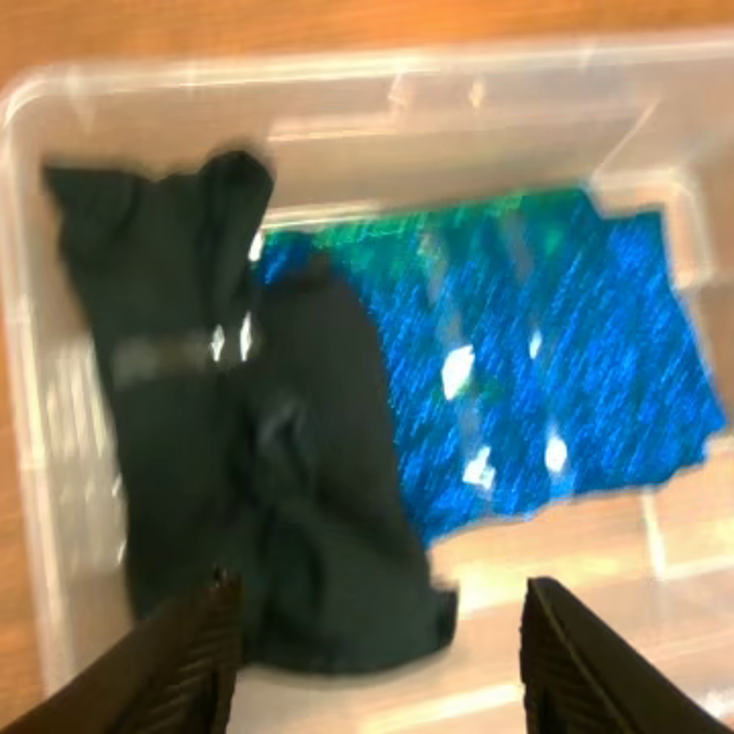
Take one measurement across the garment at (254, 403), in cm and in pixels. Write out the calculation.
Actual span ≈ 22.9 cm
Opposite edges: (206, 165), (308, 671)
Apparent span = √((308 - 206)² + (671 - 165)²) = 516 px
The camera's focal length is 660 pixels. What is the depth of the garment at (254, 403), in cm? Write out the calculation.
Distance = focal length × actual span / apparent span = 660 × 22.9 / 516 = 29.3 cm
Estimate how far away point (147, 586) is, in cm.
24.8
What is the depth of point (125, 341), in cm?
24.9
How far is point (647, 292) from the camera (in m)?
0.364
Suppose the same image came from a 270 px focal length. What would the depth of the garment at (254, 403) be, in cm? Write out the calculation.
Distance = focal length × actual span / apparent span = 270 × 22.9 / 516 = 12.0 cm
